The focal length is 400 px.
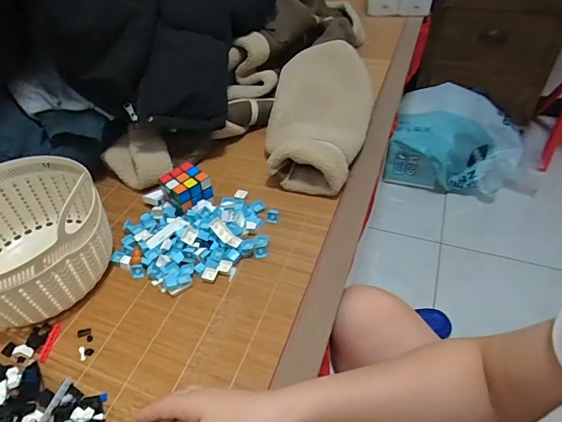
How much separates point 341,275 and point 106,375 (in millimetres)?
321

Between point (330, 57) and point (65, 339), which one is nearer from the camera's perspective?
point (65, 339)

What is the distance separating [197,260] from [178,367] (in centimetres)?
15.0

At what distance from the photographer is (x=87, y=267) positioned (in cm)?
50.1

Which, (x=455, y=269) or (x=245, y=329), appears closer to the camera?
(x=245, y=329)

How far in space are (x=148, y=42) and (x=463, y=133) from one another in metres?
1.01

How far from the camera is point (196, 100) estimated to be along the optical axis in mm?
696

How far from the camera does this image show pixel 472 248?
1.19 meters

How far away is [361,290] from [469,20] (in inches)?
43.12

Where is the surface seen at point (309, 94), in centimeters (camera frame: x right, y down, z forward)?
(5.5, -22.7, 78.4)

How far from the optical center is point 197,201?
0.62 m

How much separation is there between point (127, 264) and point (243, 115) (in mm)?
398

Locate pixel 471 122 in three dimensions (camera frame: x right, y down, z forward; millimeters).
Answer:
(611, -285, 1319)

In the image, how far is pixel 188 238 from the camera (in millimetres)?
575

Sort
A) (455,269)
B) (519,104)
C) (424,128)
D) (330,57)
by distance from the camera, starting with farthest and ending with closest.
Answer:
1. (519,104)
2. (424,128)
3. (455,269)
4. (330,57)

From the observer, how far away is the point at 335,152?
655mm

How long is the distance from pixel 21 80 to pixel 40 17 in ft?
0.40

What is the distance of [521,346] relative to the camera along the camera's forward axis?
0.35 m

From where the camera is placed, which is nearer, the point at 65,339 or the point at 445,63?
the point at 65,339

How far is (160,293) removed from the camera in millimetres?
532

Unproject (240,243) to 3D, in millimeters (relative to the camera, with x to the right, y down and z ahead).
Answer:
(-59, 47, 573)

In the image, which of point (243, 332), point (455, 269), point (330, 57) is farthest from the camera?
point (455, 269)

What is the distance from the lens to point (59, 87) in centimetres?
61.7
